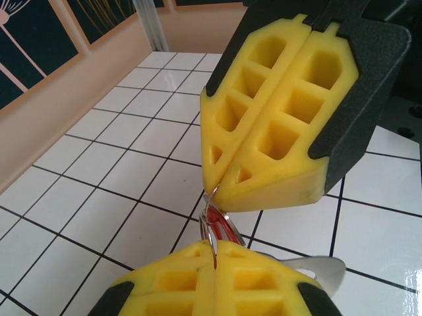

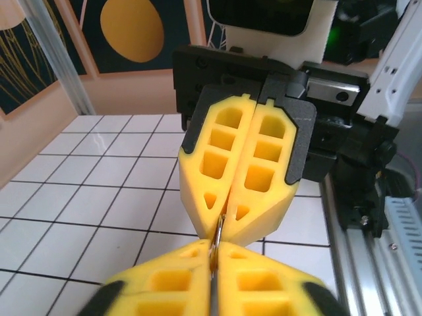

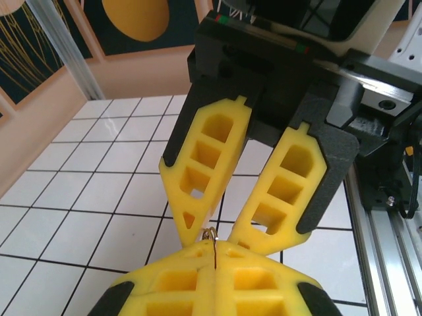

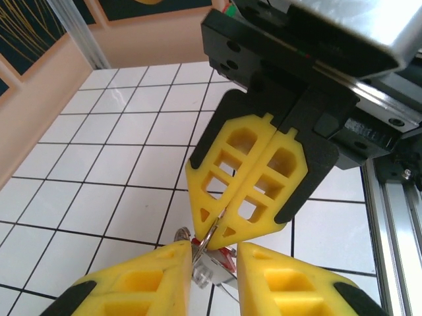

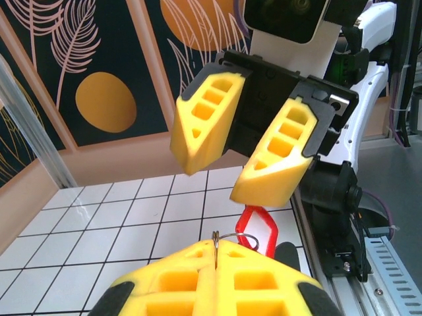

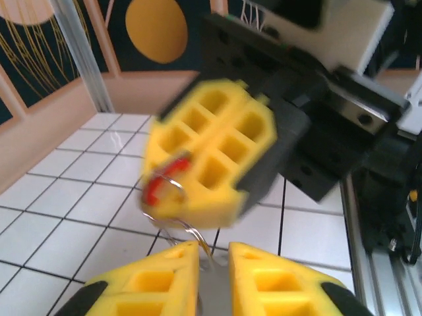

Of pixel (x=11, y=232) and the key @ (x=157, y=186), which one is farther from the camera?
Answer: pixel (x=11, y=232)
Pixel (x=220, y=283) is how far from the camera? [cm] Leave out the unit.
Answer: 36.5
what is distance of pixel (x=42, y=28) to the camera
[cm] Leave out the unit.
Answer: 67.3
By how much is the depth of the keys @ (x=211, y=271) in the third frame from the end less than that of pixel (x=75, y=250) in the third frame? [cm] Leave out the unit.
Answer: 31.8
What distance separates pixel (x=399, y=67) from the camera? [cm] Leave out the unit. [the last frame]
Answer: 58.6
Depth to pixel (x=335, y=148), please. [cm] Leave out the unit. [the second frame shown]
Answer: 15.0
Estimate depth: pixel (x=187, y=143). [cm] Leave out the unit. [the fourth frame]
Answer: 52.1
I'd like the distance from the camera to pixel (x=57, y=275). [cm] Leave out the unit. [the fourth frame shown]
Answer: 40.7
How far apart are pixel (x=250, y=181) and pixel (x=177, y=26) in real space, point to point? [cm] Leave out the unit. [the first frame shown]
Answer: 84.6
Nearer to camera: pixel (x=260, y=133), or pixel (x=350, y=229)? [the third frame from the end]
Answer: pixel (x=260, y=133)
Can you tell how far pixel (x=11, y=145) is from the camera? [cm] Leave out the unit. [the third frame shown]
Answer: 62.8
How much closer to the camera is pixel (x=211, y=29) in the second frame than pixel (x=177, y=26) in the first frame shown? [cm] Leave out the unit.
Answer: 14.8
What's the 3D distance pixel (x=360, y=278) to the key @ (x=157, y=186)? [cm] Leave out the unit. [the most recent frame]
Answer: 37.0
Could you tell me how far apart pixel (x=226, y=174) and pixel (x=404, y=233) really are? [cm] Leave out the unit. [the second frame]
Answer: 42.5
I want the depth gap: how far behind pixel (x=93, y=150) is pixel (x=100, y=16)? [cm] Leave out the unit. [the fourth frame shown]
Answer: 15.6
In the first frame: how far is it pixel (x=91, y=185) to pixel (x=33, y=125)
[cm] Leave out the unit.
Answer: 23.8
